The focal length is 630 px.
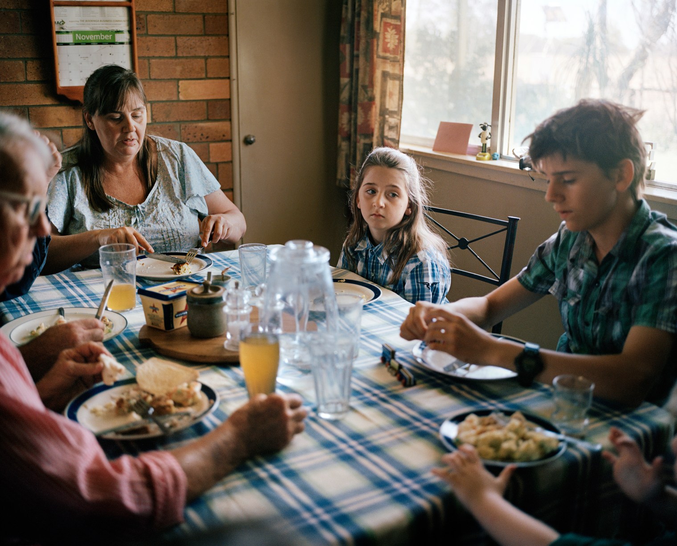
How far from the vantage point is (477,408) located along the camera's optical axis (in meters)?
1.16

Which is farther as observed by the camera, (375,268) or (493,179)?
(493,179)

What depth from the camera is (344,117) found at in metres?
3.58

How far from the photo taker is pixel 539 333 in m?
2.76

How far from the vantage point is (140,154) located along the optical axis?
2.50m

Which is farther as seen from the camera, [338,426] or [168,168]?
[168,168]

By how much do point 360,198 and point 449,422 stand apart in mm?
1230

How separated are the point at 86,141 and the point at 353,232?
3.55ft

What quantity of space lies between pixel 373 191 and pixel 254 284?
608 millimetres

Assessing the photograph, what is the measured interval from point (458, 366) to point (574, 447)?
13.4 inches

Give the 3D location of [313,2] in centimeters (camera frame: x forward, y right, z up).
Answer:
(353, -14, 150)

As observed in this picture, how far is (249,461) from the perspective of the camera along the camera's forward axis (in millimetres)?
1001

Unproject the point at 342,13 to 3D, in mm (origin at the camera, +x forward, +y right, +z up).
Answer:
(3549, 21, 1454)

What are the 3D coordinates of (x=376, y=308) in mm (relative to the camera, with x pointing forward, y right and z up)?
(1716, 102, -97)

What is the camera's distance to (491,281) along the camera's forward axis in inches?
85.9

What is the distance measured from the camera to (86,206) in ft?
7.68

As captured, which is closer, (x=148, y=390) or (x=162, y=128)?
(x=148, y=390)

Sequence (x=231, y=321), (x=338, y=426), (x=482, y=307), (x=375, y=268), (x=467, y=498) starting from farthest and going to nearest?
(x=375, y=268)
(x=482, y=307)
(x=231, y=321)
(x=338, y=426)
(x=467, y=498)

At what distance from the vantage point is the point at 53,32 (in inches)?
114

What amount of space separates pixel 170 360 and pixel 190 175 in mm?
1329

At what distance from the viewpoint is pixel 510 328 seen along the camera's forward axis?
9.62 ft

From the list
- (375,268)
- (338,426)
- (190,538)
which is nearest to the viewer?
(190,538)

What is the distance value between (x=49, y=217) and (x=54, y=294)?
516mm
